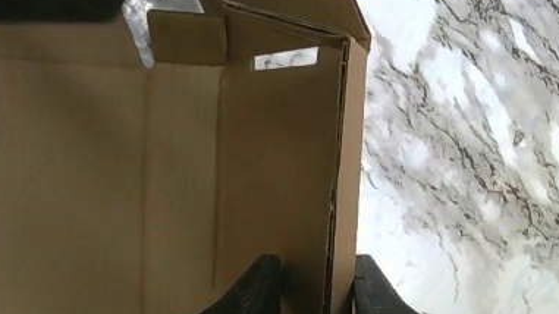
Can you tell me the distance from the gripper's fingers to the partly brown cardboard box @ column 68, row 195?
It measures 85 millimeters.

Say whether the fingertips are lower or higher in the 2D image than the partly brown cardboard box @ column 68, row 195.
In the 2D image, the fingertips appear lower than the partly brown cardboard box @ column 68, row 195.

